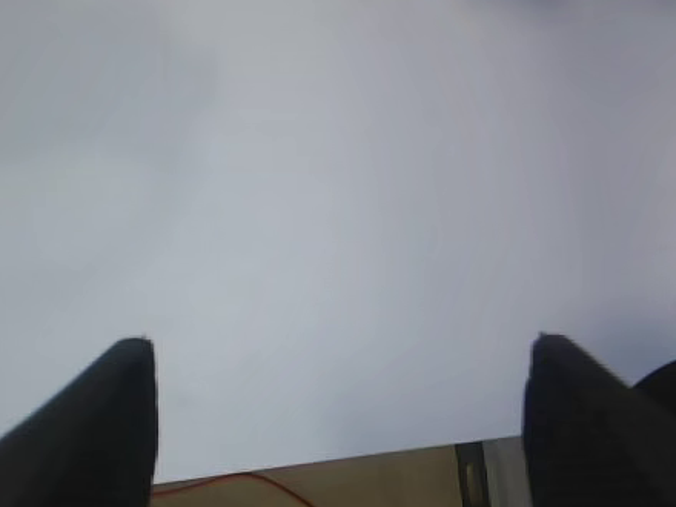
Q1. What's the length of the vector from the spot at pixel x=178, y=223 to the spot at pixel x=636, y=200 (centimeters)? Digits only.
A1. 18.5

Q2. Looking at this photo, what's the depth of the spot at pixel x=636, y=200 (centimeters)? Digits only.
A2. 29.9

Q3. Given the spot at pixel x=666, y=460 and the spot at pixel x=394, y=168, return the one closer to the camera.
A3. spot at pixel x=666, y=460

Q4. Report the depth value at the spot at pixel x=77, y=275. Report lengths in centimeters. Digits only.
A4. 32.4

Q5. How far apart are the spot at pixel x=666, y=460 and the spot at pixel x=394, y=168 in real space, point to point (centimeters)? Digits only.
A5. 22.8

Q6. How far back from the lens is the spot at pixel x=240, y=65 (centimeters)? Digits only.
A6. 30.0

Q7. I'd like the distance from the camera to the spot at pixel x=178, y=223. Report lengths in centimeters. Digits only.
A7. 31.6

